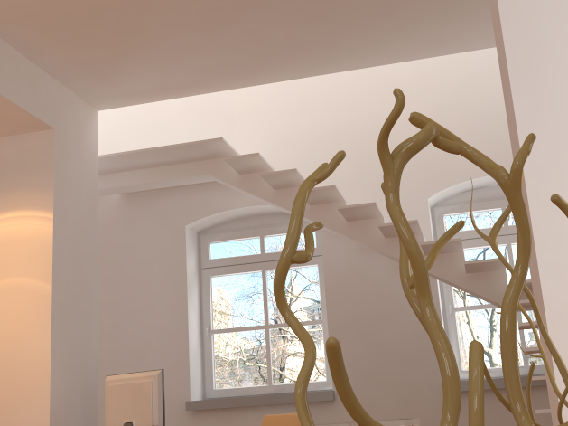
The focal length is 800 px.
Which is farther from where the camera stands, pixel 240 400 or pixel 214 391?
pixel 214 391

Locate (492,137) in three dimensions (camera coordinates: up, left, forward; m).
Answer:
(0.68, -1.86, 7.12)

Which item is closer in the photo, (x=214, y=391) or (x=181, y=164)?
(x=181, y=164)

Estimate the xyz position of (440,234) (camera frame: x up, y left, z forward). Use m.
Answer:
(-0.20, -1.44, 7.37)

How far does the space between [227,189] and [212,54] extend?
2.01 meters

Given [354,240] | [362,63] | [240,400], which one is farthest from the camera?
[240,400]

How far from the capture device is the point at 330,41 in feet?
18.9

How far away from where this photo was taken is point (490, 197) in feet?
24.1

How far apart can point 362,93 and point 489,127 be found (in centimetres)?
122

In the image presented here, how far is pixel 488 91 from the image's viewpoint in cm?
722

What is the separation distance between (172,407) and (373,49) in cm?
367

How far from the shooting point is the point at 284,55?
5940mm

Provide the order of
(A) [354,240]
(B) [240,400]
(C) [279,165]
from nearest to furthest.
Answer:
(A) [354,240] < (B) [240,400] < (C) [279,165]

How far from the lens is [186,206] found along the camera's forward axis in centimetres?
770

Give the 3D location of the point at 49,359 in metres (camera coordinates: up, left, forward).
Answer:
(-1.01, 1.62, 5.58)

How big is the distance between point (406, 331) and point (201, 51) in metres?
2.97

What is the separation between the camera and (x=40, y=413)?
217 inches

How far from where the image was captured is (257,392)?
7457mm

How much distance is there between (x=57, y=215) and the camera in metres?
5.89

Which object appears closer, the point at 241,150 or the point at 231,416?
the point at 231,416

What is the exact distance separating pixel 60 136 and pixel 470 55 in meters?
3.75

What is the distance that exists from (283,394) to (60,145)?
9.28 feet

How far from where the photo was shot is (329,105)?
757 cm
